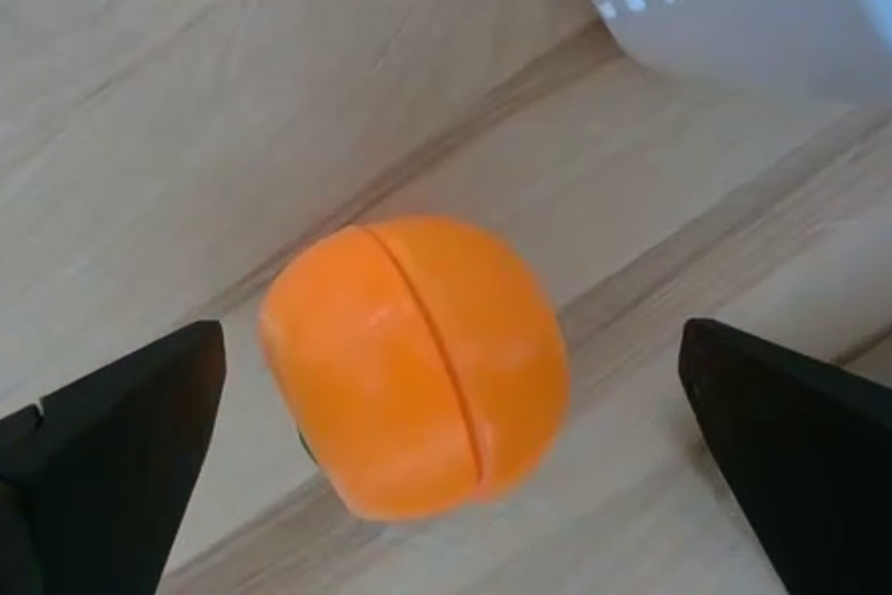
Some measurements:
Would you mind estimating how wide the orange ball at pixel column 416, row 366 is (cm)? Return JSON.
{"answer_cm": 5}

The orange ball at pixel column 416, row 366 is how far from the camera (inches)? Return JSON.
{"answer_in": 4}

